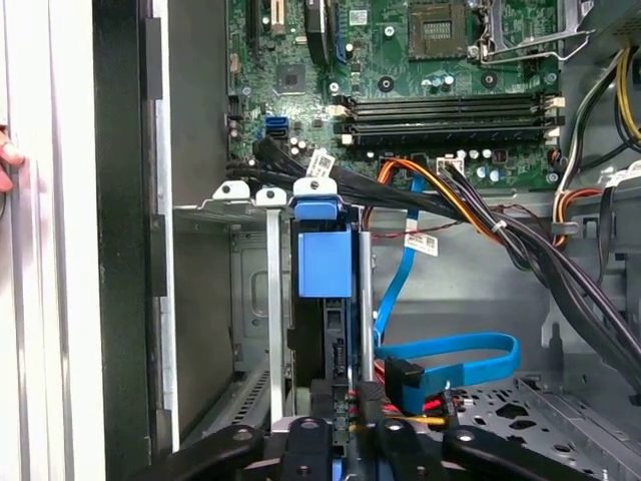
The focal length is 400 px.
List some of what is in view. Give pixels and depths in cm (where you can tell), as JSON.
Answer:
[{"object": "metal drive cage", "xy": [235, 205], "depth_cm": 17.8}, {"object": "flat blue cable", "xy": [451, 344]}, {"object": "disk", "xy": [326, 302], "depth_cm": 16.6}]

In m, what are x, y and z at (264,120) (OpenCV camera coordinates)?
(-0.041, -0.095, 0.301)

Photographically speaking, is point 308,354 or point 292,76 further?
point 292,76

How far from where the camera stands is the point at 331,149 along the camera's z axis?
0.30 m

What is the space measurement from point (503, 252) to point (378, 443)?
0.806 ft

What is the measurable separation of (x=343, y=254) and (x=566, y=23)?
0.801 feet

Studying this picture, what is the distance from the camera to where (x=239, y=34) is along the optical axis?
0.997 ft

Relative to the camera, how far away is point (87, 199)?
337 mm

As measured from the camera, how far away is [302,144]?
0.958 feet

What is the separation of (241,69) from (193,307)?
187mm

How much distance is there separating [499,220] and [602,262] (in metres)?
0.06

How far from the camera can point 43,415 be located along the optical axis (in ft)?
1.12

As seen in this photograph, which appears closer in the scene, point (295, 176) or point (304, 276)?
point (304, 276)

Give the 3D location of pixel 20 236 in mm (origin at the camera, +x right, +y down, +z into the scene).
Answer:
(-260, -8, 342)

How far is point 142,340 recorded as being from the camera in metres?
0.15

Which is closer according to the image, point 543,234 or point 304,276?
point 304,276

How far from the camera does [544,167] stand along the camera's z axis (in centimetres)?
28.9

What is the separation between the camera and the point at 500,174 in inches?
11.33
